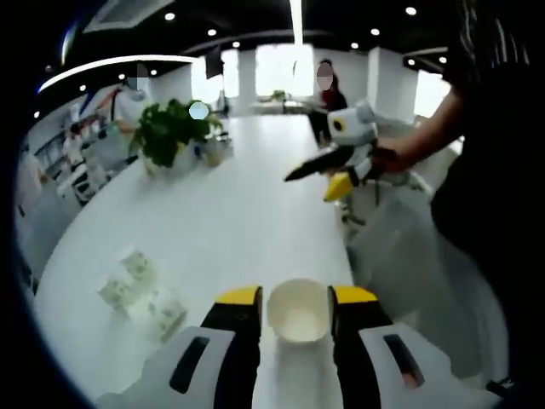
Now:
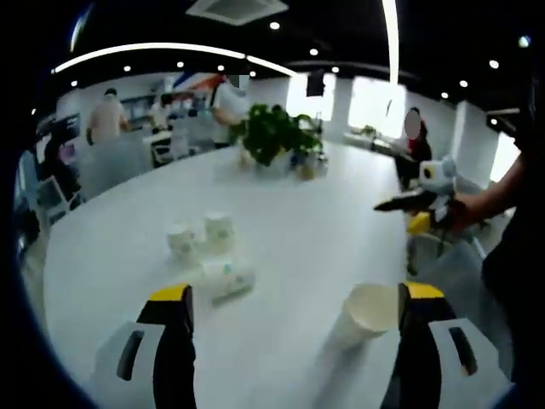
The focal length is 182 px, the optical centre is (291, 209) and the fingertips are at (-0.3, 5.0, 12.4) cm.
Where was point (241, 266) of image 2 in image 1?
[164, 300]
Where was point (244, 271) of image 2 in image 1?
[169, 303]
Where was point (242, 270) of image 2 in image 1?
[166, 303]
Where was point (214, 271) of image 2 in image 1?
[141, 315]
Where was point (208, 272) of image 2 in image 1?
[136, 318]
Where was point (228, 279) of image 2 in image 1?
[158, 318]
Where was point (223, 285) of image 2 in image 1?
[156, 325]
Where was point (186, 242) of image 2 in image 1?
[113, 292]
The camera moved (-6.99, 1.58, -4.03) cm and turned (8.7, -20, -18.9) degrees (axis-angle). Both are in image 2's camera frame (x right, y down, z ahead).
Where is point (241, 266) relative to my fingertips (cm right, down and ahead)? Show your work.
Same point in image 1: (164, 300)
Lens distortion: too large to triangulate
Depth ≈ 26.8 cm
Right of the camera ≈ -8.0 cm
Down from the camera ≈ 9.0 cm
From the fingertips = (right, down, depth) − fingertips = (-8.0, 9.0, 26.8) − (-0.3, 5.0, 12.4) = (-7.7, 4.0, 14.4) cm
Is that point where the fingertips would close? no
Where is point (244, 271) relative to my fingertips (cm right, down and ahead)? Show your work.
Same point in image 1: (169, 303)
Lens distortion: too large to triangulate
Depth ≈ 26.8 cm
Right of the camera ≈ -7.4 cm
Down from the camera ≈ 9.7 cm
From the fingertips = (right, down, depth) − fingertips = (-7.4, 9.7, 26.8) − (-0.3, 5.0, 12.4) = (-7.1, 4.7, 14.4) cm
Is that point where the fingertips would close? no
